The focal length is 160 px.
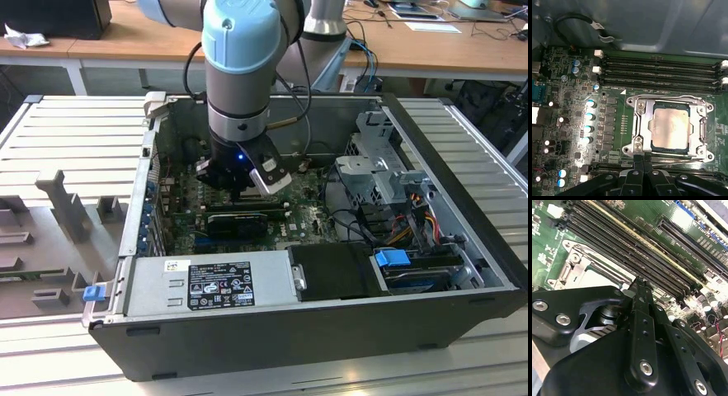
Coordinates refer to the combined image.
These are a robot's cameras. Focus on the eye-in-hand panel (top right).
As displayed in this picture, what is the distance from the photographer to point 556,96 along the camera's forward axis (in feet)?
0.63

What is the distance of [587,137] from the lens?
17.4cm

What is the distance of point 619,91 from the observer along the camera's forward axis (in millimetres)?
193

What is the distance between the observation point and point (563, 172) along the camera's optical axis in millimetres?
168

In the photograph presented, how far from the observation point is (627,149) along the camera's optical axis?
0.595 ft

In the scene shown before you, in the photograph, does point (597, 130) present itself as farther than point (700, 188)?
Yes

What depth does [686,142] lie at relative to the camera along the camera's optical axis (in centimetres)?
17.5

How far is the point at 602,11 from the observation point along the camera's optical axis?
14.6 cm

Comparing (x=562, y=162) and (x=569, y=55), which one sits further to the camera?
(x=569, y=55)

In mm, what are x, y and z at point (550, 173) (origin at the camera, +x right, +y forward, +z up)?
(-86, 174, -82)

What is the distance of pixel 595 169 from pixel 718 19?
0.18 metres

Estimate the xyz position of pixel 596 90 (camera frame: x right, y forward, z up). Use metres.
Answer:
(-0.038, 0.188, 0.009)

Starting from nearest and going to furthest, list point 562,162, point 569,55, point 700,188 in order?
point 700,188, point 562,162, point 569,55

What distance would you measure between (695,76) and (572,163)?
0.570 feet

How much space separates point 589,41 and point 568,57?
1.37 inches

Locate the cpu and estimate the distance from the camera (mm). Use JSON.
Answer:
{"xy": [670, 128], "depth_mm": 177}

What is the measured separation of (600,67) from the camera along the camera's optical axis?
0.19m

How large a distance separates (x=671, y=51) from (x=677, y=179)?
0.478 feet
